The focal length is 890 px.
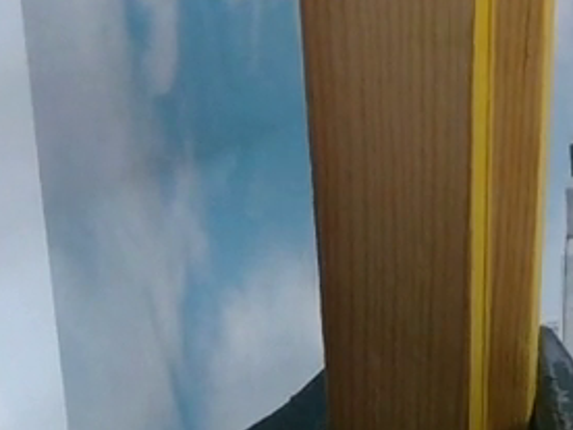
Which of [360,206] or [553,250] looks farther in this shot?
[553,250]

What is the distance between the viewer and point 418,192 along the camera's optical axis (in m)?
0.082

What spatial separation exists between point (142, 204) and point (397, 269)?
12.3 cm

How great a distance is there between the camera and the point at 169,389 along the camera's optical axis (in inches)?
8.38

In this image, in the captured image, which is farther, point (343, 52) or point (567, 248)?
point (567, 248)

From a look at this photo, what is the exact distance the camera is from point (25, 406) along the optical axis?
204mm

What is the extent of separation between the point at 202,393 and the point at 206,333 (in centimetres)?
1.5

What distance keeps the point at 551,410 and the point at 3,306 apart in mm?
132

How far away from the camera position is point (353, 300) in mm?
88

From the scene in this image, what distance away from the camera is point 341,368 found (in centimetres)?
9.1

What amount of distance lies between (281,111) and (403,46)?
12.9cm

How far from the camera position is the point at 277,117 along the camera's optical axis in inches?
8.07

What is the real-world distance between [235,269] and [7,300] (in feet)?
0.150

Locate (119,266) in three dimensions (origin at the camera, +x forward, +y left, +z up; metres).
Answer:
(0.203, 0.034, -0.011)

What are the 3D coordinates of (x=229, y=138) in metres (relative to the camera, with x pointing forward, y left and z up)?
(0.203, 0.011, 0.017)

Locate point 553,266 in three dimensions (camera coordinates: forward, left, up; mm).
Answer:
(235, -72, -14)

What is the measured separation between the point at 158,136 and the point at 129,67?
0.050 feet

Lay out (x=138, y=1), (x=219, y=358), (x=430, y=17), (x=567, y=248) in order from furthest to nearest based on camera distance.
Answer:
(x=567, y=248) → (x=219, y=358) → (x=138, y=1) → (x=430, y=17)

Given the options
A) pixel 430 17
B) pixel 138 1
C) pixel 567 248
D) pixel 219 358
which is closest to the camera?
pixel 430 17

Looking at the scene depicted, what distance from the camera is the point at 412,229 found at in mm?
83

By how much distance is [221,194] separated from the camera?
0.205 meters

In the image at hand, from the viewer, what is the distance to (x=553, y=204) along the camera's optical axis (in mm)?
230
